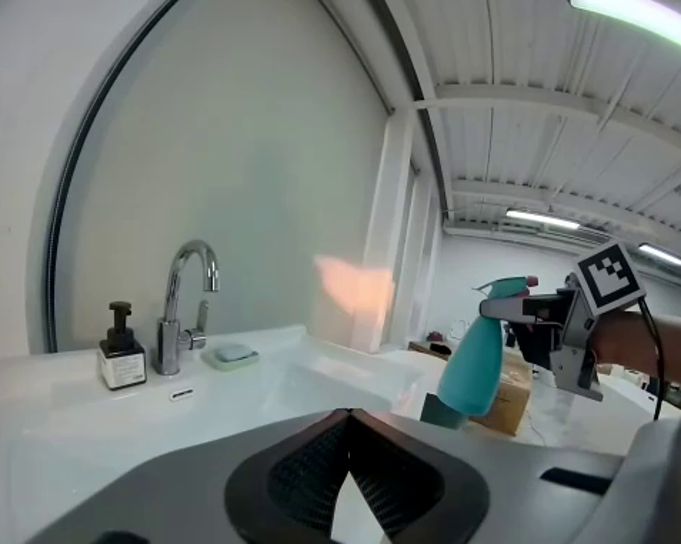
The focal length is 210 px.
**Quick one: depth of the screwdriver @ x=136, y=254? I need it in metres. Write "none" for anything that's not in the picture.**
none

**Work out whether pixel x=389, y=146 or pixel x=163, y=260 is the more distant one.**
Pixel x=389, y=146

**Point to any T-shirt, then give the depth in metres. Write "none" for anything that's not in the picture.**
none

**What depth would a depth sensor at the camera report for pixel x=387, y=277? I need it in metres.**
1.594 m

